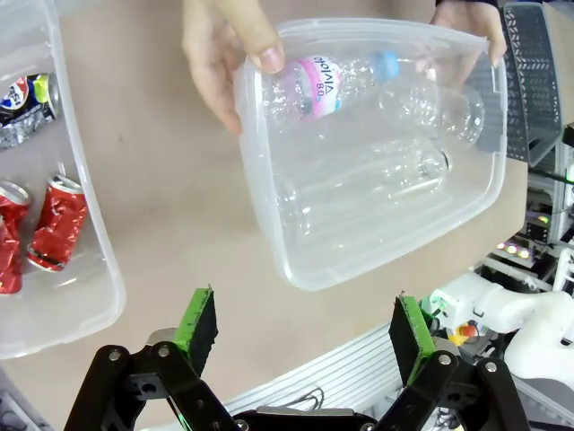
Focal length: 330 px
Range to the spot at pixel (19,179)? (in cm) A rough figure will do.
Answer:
Roughly 28 cm from the viewpoint.
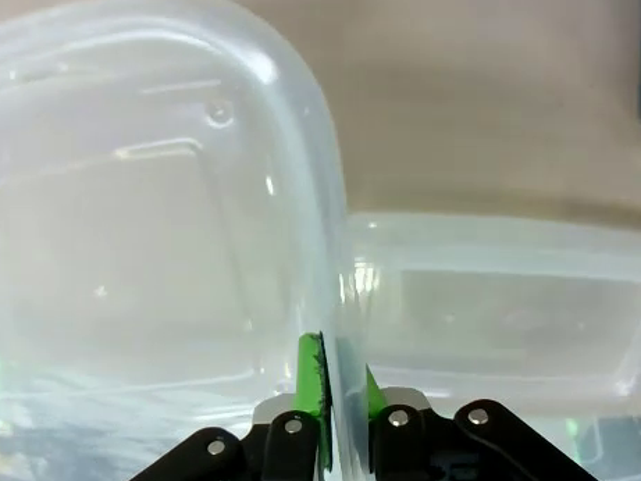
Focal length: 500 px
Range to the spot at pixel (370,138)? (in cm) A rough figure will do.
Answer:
Roughly 31 cm from the viewpoint.
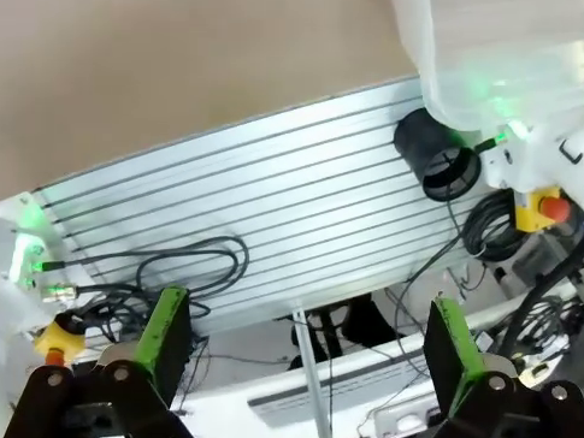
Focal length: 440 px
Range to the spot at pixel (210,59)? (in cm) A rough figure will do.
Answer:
Roughly 32 cm from the viewpoint.
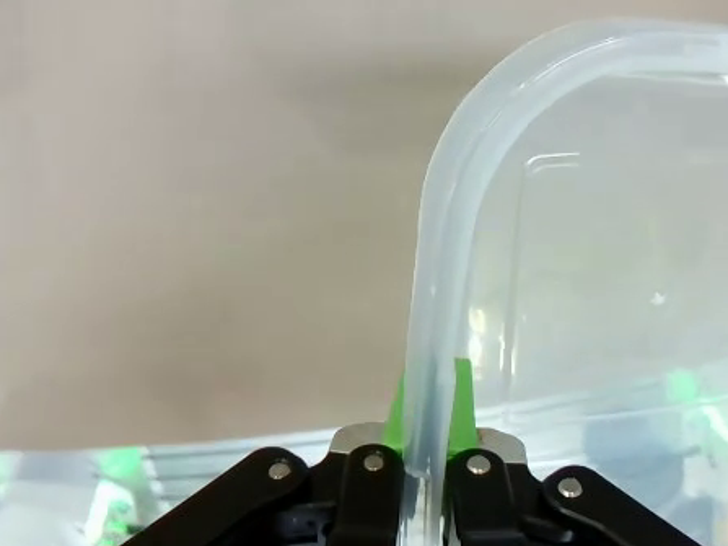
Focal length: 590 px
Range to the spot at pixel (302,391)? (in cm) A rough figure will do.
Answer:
Roughly 42 cm from the viewpoint.
